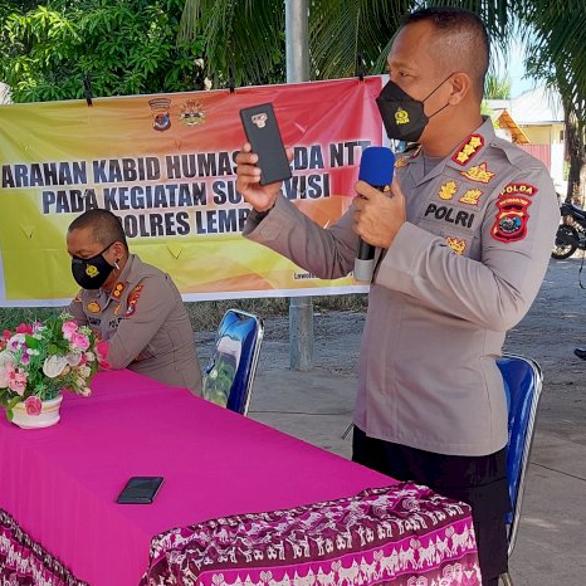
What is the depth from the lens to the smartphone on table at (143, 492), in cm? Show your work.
Opposite edges: (117, 503), (163, 478)
Physical size across the line of sight ≈ 12.2 cm
Apparent size = sqrt((163 - 117)^2 + (503 - 478)^2) = 52 px
Focal length ≈ 960 px
Depth = focal length * physical size / apparent size = 960 * 12.2 / 52 = 225.2 cm
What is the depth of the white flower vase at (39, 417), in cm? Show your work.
Opposite edges: (10, 420), (60, 410)
Physical size across the line of sight ≈ 15.2 cm
Apparent size = sqrt((60 - 10)^2 + (420 - 410)^2) = 51 px
Depth = focal length * physical size / apparent size = 960 * 15.2 / 51 = 286.1 cm
